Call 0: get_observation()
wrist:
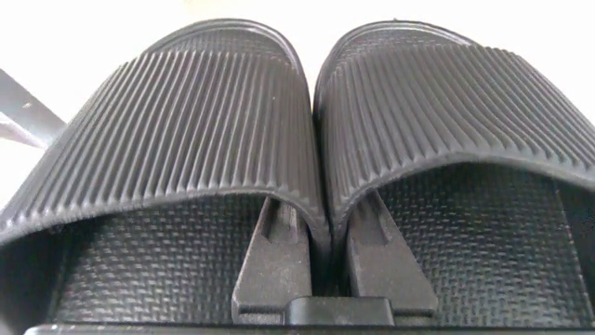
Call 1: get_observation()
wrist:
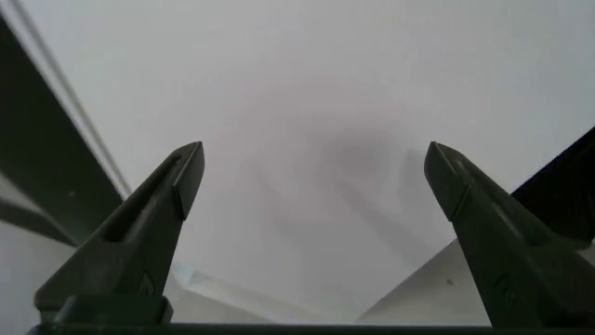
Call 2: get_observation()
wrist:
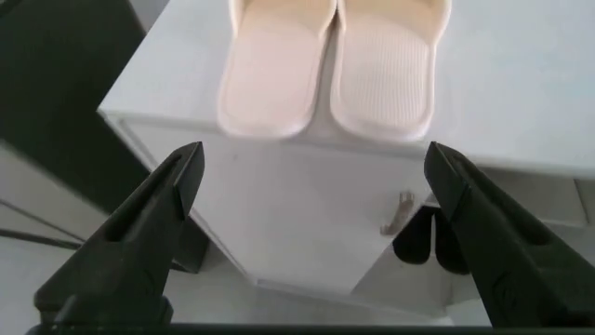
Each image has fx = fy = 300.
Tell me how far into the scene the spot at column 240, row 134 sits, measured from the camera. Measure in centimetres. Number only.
25.9
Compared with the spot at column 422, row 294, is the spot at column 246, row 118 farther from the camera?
No.
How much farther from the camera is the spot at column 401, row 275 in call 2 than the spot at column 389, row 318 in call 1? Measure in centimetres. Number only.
30.6
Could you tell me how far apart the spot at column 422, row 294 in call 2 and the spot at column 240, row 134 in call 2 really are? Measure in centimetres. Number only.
66.2
